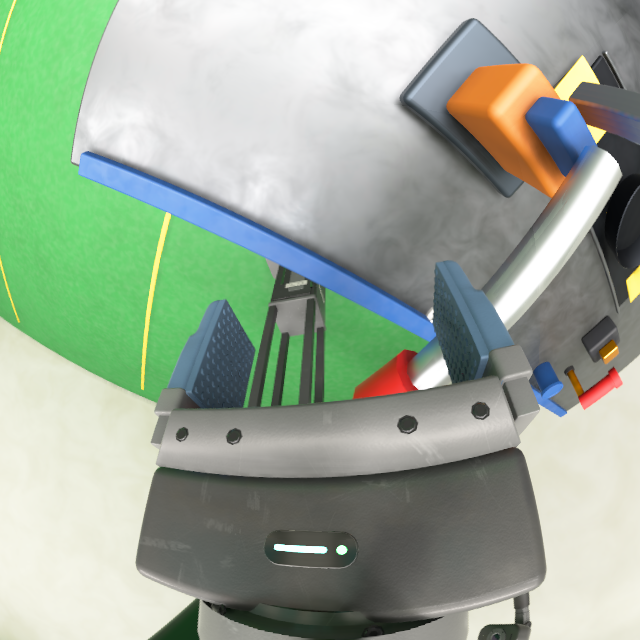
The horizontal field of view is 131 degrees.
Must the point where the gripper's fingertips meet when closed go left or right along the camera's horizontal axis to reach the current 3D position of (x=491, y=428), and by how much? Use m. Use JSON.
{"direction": "right", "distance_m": 0.032}

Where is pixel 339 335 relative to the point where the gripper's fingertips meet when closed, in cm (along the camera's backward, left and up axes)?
(-158.7, -11.3, -9.9)

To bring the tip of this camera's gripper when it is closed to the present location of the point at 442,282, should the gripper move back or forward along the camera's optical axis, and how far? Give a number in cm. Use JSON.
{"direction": "back", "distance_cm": 2.8}

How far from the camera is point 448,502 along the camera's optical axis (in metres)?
0.043

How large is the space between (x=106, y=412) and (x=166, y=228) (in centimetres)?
213.6

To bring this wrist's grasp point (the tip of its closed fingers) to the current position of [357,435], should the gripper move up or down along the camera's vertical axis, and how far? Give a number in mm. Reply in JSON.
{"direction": "down", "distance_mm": 30}

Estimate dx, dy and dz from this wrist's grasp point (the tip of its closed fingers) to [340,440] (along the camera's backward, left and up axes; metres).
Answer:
(0.072, 0.002, -0.032)

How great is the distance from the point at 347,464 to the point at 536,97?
25.3cm

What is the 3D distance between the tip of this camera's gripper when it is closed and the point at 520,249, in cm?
11.7

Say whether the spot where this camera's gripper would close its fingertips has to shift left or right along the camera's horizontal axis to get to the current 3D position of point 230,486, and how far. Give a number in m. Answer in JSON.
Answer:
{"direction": "left", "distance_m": 0.027}

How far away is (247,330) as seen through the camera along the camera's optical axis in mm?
1706

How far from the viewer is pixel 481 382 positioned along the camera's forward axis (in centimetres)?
6.0

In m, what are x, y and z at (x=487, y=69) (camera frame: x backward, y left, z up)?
(-0.144, -0.148, 0.221)

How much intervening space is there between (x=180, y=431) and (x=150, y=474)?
9.441 ft

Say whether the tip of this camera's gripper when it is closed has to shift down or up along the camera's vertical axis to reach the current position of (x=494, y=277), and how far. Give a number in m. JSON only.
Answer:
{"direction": "up", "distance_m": 0.022}

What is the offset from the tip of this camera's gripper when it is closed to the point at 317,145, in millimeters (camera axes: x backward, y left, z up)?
(-138, 9, 189)

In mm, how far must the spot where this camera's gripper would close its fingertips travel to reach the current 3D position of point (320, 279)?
250

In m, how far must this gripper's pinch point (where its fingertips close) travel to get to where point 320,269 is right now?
0.242

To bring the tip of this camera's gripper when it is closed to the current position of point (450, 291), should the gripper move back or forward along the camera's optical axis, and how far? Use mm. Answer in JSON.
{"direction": "back", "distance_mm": 36}

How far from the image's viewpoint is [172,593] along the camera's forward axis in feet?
4.426
